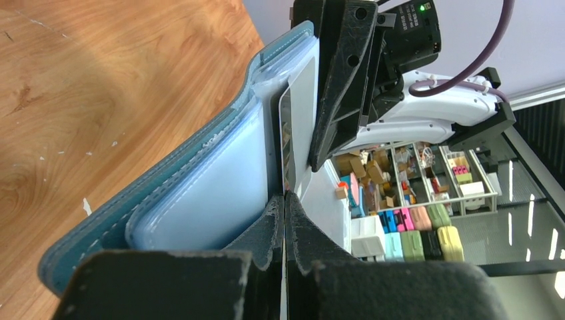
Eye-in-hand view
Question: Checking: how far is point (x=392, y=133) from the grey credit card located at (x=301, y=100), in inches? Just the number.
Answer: 14.3

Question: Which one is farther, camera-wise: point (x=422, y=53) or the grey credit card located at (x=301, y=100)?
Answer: point (x=422, y=53)

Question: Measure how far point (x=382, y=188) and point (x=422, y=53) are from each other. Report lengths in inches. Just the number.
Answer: 187.1

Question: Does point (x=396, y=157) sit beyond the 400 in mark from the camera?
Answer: no

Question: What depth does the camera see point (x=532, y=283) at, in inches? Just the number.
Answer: 135.6

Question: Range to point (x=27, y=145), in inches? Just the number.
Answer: 8.0

